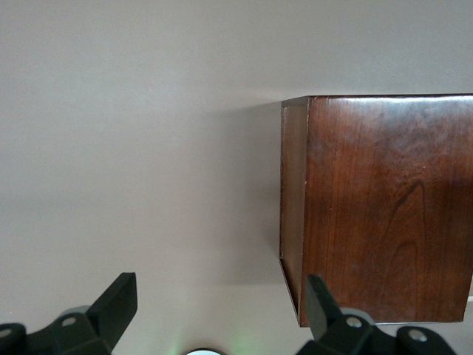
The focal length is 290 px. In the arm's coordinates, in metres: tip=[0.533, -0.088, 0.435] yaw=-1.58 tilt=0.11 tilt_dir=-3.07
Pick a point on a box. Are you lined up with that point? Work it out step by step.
Box: pixel (384, 207)
Spot straight below the gripper: (231, 168)
Gap right in the image ≈ 0.215 m
Gap up in the image ≈ -0.027 m
Image right, in the arm's axes = (cos(yaw), sin(yaw)) = (cos(-1.58), sin(-1.58)) = (-0.009, -1.000)
Image up, in the arm's axes = (-sin(yaw), cos(yaw)) = (1.000, -0.009)
Move = gap right × image right + gap up × image up = 0.215 × (-0.009, -1.000) + (-0.027) × (1.000, -0.009) = (-0.029, -0.215) m
Target = tip + move = (0.533, -0.088) + (-0.029, -0.215) = (0.504, -0.303) m
Length of the move = √((-0.029)² + (-0.215)²) = 0.217 m
Lined up (within 0.02 m)? 0.217 ≥ 0.02, so no
